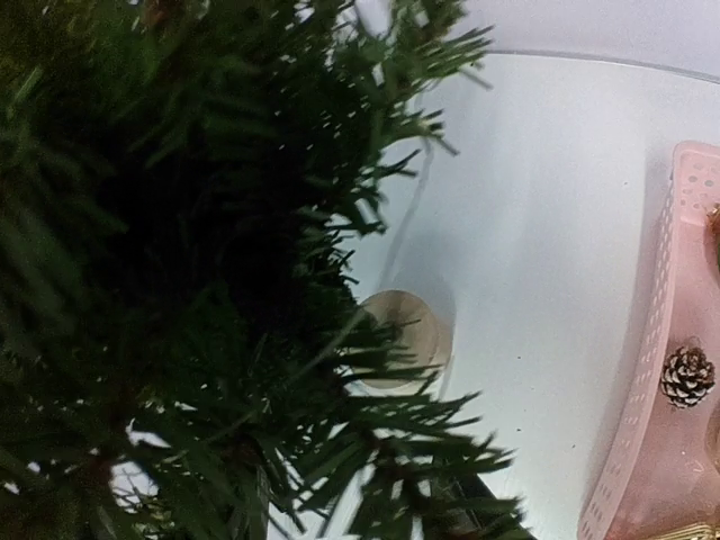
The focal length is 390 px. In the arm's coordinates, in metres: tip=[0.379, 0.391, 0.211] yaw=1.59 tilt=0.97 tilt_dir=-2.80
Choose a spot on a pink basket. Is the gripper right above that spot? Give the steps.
Pink basket: at (664, 339)
Where the gripper would land: (470, 442)
Gap right in the image ≈ 0.133 m
Gap up in the image ≈ 0.039 m
Image right, in the arm's axes = (cos(yaw), sin(yaw)) = (cos(1.59), sin(1.59)) = (-0.019, 1.000)
Image up, in the arm's axes = (-sin(yaw), cos(yaw)) = (-1.000, -0.019)
Move = gap right × image right + gap up × image up = 0.133 × (-0.019, 1.000) + 0.039 × (-1.000, -0.019) = (-0.042, 0.132) m
New position = tip + move = (0.379, 0.391) + (-0.042, 0.132) = (0.337, 0.523) m
Distance to move = √((-0.042)² + 0.132²) = 0.139 m
Lined up (within 0.02 m)? 0.139 ≥ 0.02, so no
